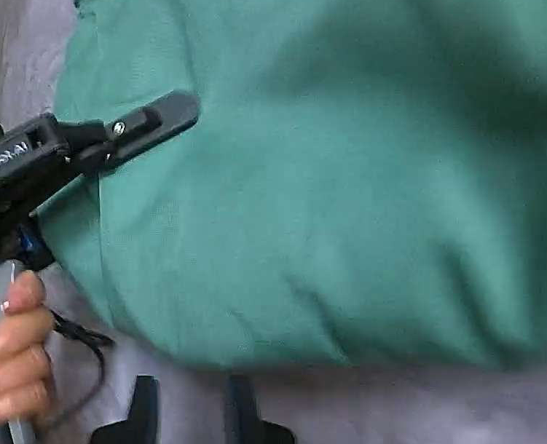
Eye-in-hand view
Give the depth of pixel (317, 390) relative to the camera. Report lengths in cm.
17.8 cm
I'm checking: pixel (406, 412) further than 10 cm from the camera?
yes
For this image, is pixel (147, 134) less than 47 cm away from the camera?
yes
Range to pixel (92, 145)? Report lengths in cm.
18.6 cm
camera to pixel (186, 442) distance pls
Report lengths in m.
0.238 m
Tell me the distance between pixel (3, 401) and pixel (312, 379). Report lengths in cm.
15.0 cm
